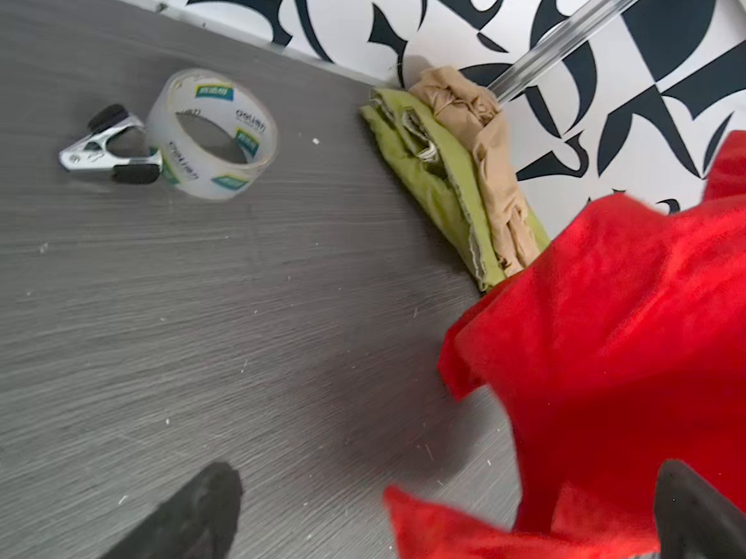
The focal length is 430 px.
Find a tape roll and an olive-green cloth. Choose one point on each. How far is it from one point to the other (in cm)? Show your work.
Tape roll: at (201, 94), depth: about 35.8 cm
Olive-green cloth: at (427, 155), depth: about 53.7 cm
Difference across the image: about 18.6 cm
Depth difference = 53.7 - 35.8 = 17.9 cm
Distance = sqrt(difference across the image^2 + depth difference^2) = sqrt(18.6^2 + 17.9^2) = 25.8 cm
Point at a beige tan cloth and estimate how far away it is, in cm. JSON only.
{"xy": [470, 115], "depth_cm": 65.1}
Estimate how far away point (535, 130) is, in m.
0.844
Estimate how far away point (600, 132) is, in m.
0.774
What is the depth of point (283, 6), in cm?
50.3
